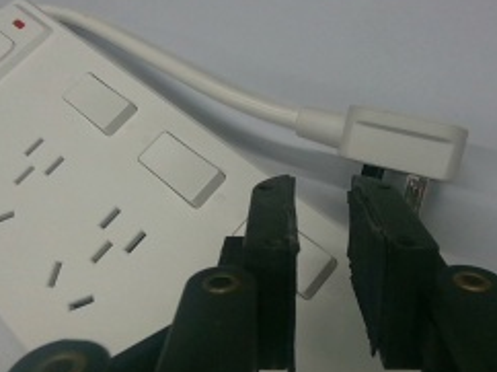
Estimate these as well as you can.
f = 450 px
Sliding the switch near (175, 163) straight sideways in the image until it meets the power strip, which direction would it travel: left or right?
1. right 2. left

2

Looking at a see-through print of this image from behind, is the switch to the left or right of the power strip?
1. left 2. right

1

